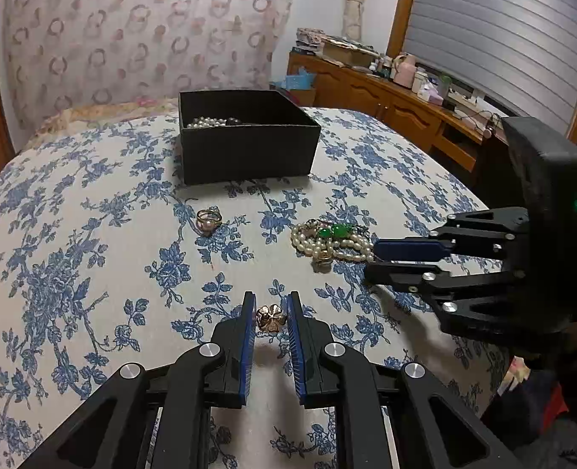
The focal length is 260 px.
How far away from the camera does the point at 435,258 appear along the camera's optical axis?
0.164 meters

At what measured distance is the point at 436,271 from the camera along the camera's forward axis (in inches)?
5.76

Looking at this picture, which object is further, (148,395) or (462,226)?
(462,226)

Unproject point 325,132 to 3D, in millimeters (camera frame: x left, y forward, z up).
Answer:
(-57, 371, 153)

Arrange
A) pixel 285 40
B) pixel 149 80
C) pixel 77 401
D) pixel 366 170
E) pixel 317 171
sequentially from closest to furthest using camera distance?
pixel 77 401
pixel 317 171
pixel 366 170
pixel 149 80
pixel 285 40

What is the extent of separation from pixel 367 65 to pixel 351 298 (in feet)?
6.412

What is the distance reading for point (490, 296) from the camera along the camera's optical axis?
0.111 meters

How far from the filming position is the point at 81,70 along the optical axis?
1.141 meters

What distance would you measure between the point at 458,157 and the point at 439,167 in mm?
953

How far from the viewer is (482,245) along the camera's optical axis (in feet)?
0.492

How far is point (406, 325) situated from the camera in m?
0.161

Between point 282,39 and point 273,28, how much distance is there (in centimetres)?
17.2

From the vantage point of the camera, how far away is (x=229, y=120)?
0.270 m

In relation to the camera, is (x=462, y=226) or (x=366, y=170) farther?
(x=366, y=170)

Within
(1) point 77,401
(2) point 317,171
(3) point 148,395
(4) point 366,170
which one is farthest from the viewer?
(4) point 366,170

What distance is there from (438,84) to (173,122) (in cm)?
171.7

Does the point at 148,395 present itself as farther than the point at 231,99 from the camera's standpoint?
No

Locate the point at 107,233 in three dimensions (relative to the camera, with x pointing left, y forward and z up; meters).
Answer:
(0.140, 0.167, 0.001)

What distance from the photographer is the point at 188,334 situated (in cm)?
13.1

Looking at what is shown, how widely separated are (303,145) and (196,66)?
6.601ft

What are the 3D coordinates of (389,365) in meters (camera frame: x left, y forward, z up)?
(-0.064, 0.138, -0.081)

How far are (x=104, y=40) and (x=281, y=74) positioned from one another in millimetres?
1566

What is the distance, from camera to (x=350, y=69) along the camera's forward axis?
1.481m
